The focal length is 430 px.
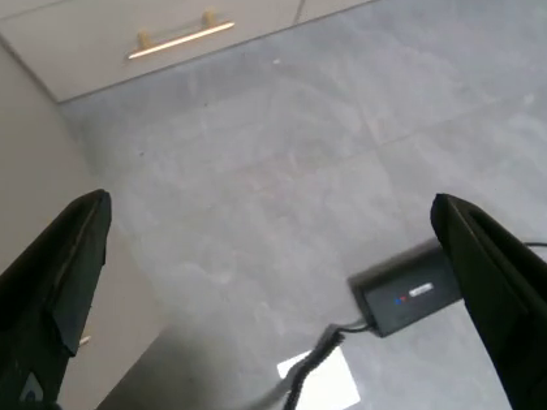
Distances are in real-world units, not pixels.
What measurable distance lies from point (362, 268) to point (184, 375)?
1.216 ft

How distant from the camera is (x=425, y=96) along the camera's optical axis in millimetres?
858

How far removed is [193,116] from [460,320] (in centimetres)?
61.9

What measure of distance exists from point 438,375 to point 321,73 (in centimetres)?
60.3

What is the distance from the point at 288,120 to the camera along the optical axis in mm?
807

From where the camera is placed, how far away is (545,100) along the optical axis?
901 mm

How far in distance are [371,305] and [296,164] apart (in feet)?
0.938

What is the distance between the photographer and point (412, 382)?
30.58 inches

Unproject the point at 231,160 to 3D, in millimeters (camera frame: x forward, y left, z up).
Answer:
(778, 79, 81)

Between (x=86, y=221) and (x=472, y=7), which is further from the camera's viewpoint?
(x=472, y=7)

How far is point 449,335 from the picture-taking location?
79.6cm

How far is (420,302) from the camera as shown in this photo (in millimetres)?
771

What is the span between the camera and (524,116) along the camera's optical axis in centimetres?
88.8

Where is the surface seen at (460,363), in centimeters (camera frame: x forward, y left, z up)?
(79.5, -34.1, -29.2)

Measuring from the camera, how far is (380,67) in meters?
0.856

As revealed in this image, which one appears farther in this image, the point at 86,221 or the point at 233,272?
the point at 233,272
